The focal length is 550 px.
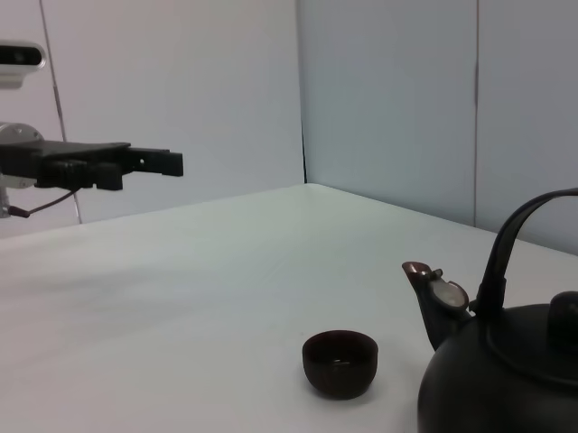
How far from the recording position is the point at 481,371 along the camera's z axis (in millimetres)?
228

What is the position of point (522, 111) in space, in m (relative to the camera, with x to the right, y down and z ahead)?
(0.256, -0.120, 0.621)

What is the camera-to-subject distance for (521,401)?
0.207 metres

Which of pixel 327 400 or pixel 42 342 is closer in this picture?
pixel 327 400

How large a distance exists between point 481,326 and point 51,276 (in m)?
0.506

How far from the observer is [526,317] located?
9.99 inches

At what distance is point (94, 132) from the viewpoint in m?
0.820

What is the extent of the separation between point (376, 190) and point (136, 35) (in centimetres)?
43.3

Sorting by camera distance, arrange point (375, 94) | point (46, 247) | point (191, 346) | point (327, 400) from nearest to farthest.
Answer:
point (327, 400) < point (191, 346) < point (46, 247) < point (375, 94)

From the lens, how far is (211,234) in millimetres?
742

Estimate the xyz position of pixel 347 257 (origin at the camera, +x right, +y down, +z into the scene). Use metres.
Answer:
(0.059, 0.045, 0.620)

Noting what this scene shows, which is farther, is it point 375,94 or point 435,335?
point 375,94

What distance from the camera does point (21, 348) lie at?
1.485 feet

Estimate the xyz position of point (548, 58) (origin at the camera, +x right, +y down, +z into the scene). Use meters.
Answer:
(0.266, -0.168, 0.581)

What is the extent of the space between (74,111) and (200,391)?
1.856 feet

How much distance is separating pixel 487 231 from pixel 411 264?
39.4 centimetres

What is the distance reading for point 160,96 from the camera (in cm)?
85.6

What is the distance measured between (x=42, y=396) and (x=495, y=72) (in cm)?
56.5

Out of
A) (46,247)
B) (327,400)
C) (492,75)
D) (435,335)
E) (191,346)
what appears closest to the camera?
(435,335)

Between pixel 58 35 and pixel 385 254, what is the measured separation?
0.544 metres

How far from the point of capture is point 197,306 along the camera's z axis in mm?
512

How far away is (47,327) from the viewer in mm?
488

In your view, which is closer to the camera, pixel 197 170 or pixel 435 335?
pixel 435 335
